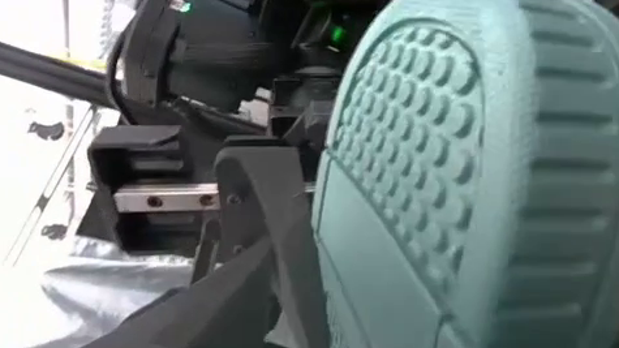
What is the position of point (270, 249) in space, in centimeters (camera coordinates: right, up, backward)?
(-1.0, -1.9, -10.7)

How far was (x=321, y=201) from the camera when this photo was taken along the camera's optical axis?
0.113 metres

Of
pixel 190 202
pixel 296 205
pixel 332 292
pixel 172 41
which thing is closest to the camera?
pixel 332 292

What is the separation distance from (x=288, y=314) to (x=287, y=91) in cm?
10.5

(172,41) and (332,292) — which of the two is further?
(172,41)

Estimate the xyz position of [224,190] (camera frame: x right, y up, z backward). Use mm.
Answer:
(-29, -6, -150)

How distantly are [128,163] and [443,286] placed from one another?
0.143 metres

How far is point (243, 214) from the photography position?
15.2cm

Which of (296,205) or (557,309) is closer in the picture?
(557,309)

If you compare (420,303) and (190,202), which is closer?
(420,303)

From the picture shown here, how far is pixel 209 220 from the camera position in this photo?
6.82 inches

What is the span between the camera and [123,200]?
0.169 metres

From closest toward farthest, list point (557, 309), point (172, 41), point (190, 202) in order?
1. point (557, 309)
2. point (190, 202)
3. point (172, 41)

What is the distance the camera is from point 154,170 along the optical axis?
171 mm

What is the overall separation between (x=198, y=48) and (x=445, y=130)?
0.563 feet

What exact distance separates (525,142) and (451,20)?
1.04 inches

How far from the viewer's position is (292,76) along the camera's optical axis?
0.198 meters

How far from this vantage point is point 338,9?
0.774ft

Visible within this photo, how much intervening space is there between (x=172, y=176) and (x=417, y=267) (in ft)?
0.421

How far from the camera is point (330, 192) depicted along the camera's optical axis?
0.353 ft

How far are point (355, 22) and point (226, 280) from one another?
19.3 cm

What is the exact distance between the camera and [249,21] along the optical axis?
8.47 inches

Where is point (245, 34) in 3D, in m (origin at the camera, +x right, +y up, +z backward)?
(-0.031, 0.069, -0.212)
